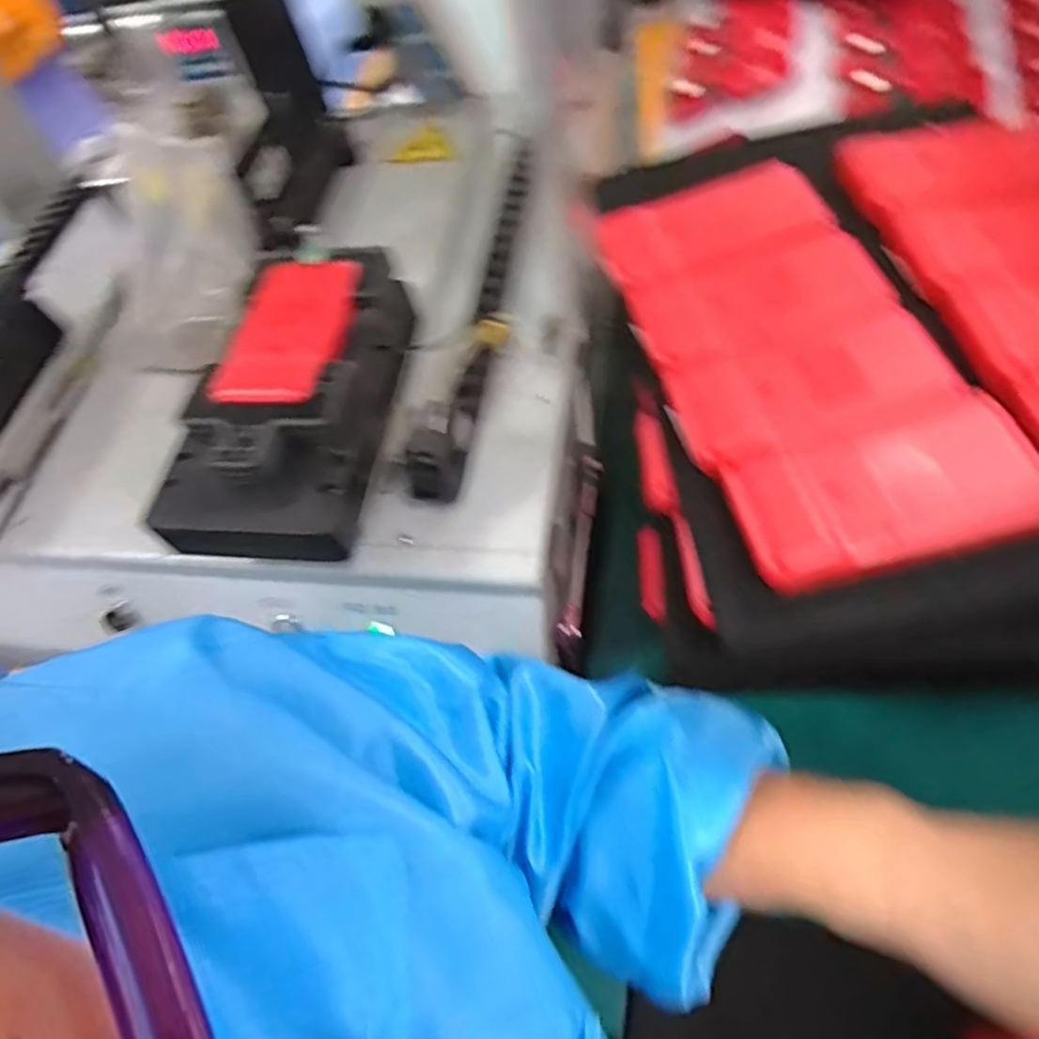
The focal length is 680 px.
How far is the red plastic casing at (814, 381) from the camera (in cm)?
32.9
